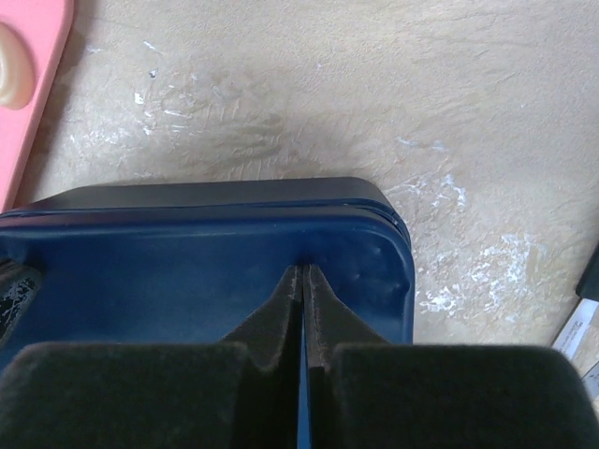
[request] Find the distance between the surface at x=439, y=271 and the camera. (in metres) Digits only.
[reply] 0.224
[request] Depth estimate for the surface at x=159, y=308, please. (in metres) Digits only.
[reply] 0.158
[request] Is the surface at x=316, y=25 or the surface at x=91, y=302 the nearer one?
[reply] surface at x=91, y=302
